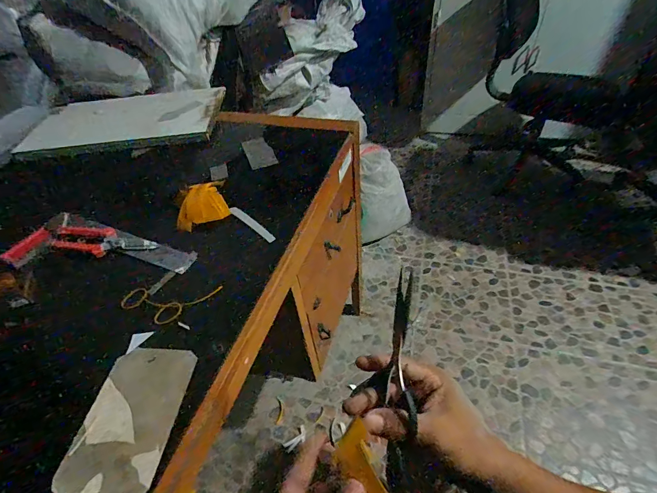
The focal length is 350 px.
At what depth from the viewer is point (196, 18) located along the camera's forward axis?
94.6 centimetres

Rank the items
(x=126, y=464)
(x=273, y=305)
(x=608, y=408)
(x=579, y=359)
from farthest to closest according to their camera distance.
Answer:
(x=579, y=359), (x=608, y=408), (x=273, y=305), (x=126, y=464)

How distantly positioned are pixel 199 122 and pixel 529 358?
1.198 m

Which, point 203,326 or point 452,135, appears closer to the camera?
point 203,326

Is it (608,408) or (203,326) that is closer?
(203,326)

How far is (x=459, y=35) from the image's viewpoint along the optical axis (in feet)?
5.581

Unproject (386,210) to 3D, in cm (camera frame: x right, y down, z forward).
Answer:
(24.9, -15.5, 149.6)

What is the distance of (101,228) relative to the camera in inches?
22.86

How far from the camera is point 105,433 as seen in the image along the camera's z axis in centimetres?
36.2

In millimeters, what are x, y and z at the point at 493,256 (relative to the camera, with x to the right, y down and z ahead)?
(675, 42, 1422)

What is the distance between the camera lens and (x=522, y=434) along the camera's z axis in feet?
3.249

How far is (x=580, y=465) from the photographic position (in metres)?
0.937

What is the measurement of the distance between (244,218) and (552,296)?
120.1 cm

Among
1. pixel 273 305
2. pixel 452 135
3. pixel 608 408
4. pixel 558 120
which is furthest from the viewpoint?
pixel 452 135

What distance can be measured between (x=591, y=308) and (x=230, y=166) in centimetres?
130.9

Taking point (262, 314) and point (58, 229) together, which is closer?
point (262, 314)

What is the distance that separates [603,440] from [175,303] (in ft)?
3.905

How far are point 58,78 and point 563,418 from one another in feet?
5.636

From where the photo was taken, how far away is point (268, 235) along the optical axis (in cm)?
55.9

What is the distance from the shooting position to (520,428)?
100.0 centimetres

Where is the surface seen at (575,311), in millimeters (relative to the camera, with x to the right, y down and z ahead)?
(877, 230, 1237)

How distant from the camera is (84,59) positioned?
0.945m

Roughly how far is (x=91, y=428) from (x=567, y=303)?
4.677ft
